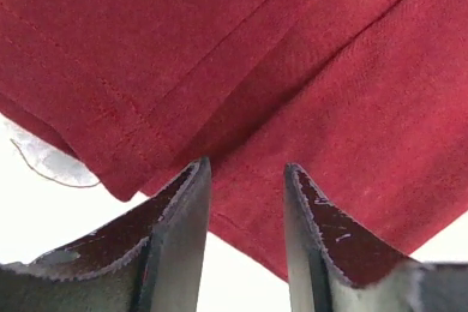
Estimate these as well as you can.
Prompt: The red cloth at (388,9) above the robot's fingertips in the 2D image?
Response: yes

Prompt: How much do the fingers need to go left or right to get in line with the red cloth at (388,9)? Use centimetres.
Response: 4.6 to the right

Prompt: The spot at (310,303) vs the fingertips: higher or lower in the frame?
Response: lower

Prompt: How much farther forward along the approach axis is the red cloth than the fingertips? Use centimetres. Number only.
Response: 4.6

